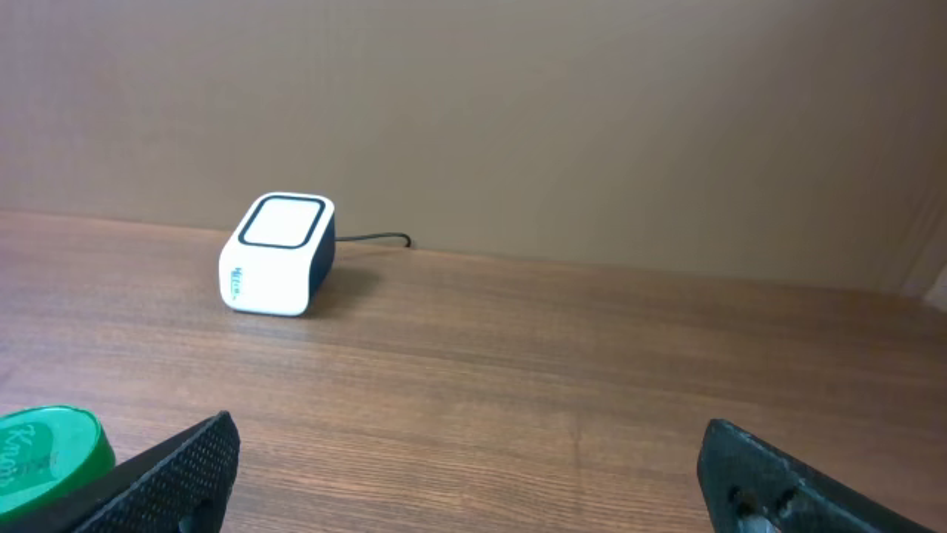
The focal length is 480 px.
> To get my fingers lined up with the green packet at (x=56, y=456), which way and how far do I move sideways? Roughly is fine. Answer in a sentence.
That's 7 inches left.
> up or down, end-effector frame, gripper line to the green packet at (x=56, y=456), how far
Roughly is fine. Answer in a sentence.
Go 4 inches down.
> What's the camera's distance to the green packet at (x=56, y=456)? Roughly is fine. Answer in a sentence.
The depth is 8 inches.
